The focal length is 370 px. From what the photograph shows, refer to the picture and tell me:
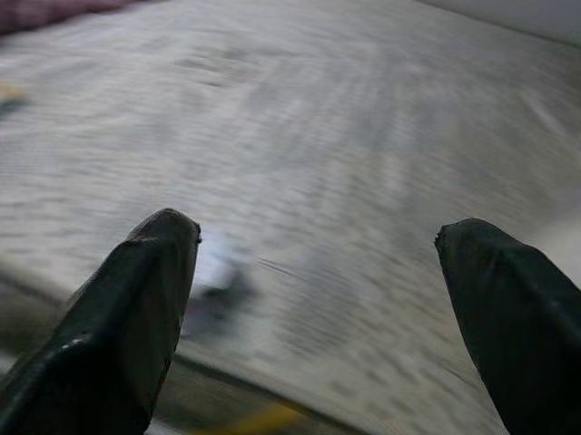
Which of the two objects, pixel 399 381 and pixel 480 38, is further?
pixel 480 38

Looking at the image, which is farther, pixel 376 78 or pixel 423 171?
pixel 376 78

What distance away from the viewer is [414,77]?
0.676 metres

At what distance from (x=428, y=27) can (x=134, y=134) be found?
855 mm

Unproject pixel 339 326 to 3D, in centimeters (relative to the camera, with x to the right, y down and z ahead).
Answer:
(3.7, 8.1, 26.9)

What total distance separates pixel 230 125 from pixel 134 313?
1.284ft

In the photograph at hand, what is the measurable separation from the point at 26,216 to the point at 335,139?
0.325 m

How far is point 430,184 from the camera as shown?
0.429m

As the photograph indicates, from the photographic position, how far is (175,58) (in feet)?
1.746

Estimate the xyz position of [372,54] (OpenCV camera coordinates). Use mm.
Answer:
(164, -317, 726)

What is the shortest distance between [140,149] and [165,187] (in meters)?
0.064

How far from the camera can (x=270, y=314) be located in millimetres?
265

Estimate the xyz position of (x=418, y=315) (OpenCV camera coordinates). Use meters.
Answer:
(0.101, 0.079, 0.290)

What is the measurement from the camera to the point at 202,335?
245mm

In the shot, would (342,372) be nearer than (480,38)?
Yes

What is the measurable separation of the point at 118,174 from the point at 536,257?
1.111 feet

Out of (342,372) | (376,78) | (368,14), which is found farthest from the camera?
(368,14)

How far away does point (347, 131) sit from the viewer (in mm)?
475

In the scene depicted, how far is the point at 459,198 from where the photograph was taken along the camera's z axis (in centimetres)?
42.1

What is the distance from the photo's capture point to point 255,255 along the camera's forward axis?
0.300 m

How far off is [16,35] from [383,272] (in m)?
0.550

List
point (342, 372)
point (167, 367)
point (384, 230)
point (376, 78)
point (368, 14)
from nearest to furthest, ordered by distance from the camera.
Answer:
1. point (167, 367)
2. point (342, 372)
3. point (384, 230)
4. point (376, 78)
5. point (368, 14)

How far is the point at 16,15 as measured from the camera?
490 millimetres
